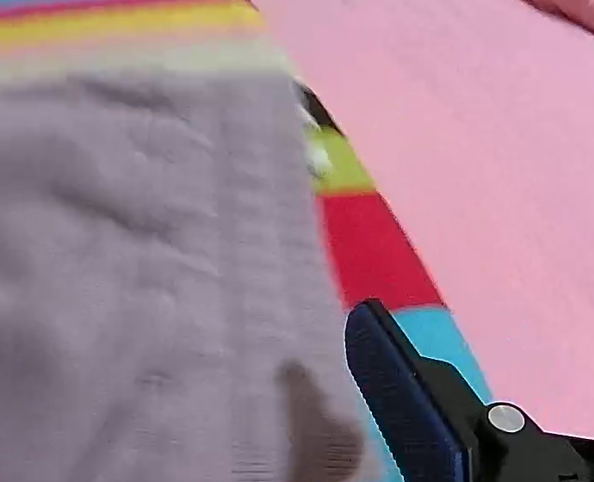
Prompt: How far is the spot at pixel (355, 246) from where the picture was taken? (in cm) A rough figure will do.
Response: Depth: 20 cm.

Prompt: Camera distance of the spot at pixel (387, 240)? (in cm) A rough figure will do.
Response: It's 21 cm away.

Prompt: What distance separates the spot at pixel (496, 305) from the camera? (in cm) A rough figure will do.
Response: The camera is 28 cm from the spot at pixel (496, 305).

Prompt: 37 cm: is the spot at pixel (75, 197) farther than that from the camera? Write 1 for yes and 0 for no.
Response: 0

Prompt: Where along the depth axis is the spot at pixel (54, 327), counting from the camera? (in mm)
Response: It's 140 mm away.

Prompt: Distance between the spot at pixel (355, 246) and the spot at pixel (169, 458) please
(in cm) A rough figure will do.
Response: Somewhere around 11 cm.

